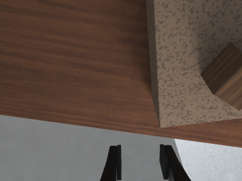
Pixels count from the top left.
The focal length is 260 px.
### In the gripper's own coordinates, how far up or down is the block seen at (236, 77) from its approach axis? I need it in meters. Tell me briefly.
Moving 0.022 m up aligns it.

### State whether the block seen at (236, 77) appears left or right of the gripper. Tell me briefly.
Right.

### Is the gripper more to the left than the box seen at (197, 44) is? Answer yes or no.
yes

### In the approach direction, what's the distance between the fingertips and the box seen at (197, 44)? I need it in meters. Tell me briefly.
Something like 0.126 m.

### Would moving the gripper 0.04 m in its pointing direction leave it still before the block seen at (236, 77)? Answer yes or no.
yes

